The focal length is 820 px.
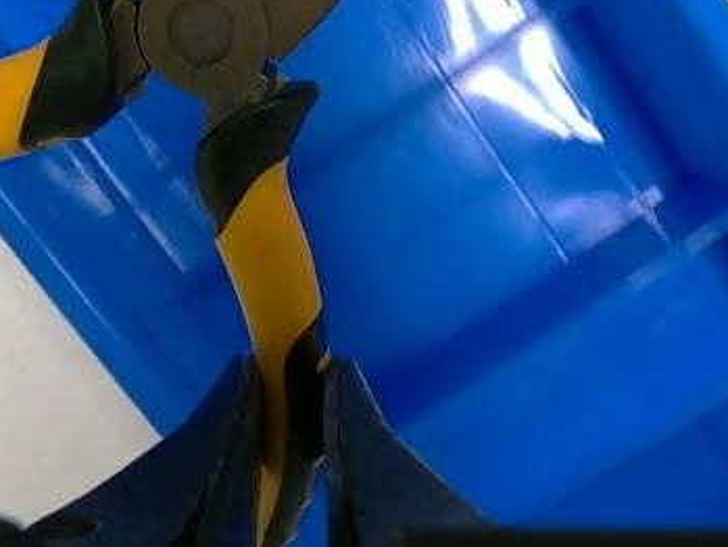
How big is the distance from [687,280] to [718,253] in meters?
0.01

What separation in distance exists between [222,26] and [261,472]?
58 mm

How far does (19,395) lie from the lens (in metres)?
0.33

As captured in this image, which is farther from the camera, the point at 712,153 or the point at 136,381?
the point at 712,153

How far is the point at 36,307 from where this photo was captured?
32.4cm

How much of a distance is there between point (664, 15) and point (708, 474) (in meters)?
0.16

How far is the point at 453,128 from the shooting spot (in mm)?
300

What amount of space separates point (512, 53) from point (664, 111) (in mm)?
56

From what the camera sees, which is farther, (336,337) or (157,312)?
(336,337)

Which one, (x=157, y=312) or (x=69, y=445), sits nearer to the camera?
(x=157, y=312)

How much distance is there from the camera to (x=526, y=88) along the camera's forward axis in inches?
11.67

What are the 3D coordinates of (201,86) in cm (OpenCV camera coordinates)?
(-2.2, -2.5, 11.0)

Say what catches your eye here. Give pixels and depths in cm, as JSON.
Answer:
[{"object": "blue four-compartment tray", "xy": [603, 295], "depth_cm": 30.9}, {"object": "yellow-and-black pliers", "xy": [217, 34], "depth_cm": 10.8}]

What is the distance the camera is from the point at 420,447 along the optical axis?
0.33 metres

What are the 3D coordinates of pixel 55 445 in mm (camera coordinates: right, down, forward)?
(-130, 73, 337)

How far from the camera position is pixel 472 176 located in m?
0.30

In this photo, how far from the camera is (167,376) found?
0.25m

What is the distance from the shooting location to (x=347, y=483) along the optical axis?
0.290 ft
